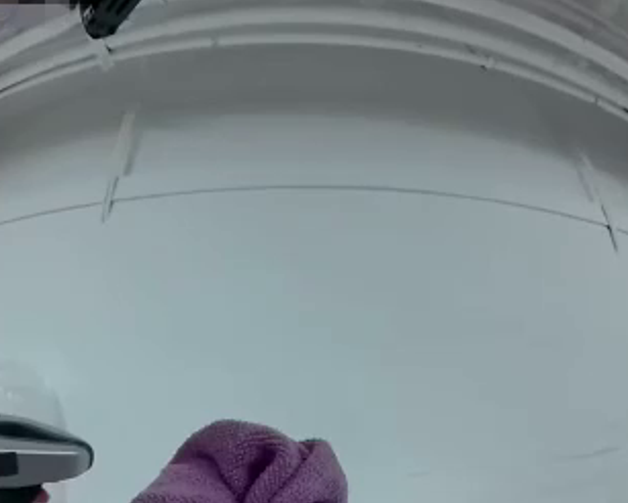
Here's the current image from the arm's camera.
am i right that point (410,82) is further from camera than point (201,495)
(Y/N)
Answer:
Y
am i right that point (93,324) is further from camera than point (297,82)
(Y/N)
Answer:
N
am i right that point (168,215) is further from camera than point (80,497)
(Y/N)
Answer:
Y
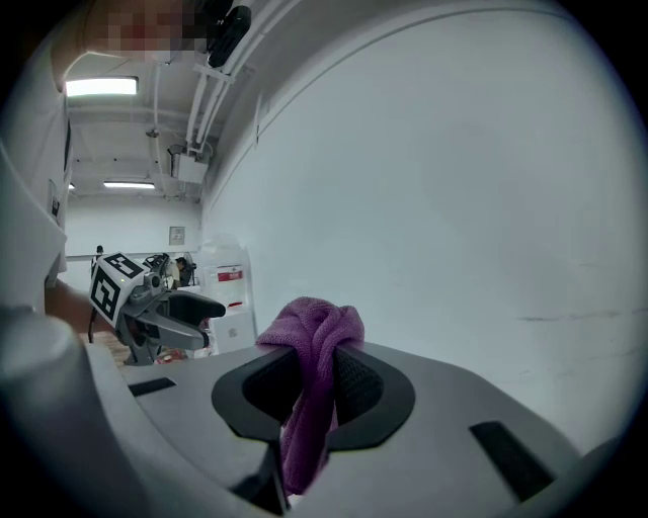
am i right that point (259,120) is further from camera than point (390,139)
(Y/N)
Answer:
Y
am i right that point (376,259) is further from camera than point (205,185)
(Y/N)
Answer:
N
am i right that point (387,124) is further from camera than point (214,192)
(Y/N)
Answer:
N
